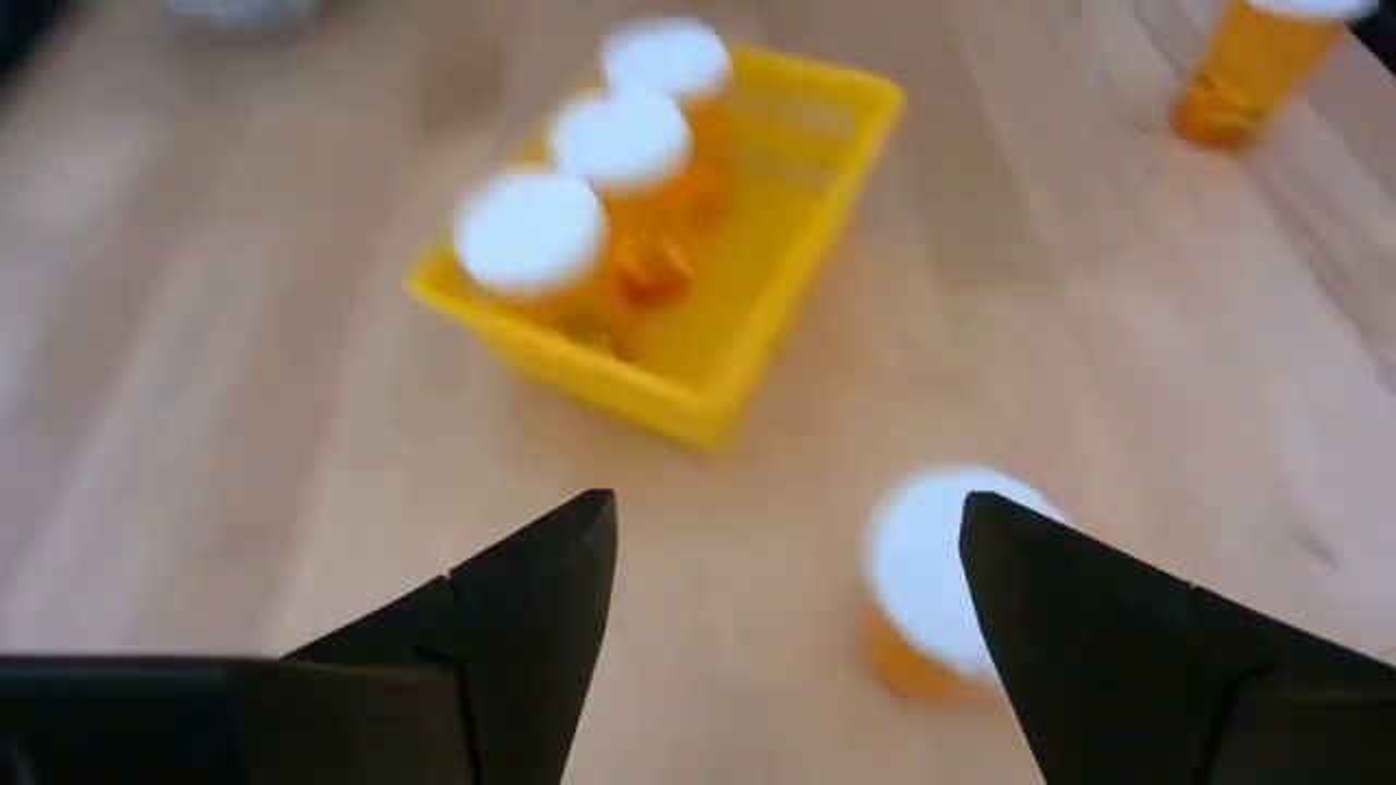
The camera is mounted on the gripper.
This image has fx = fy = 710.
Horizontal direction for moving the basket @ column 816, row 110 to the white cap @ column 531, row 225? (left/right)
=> left
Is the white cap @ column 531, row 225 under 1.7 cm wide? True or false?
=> false
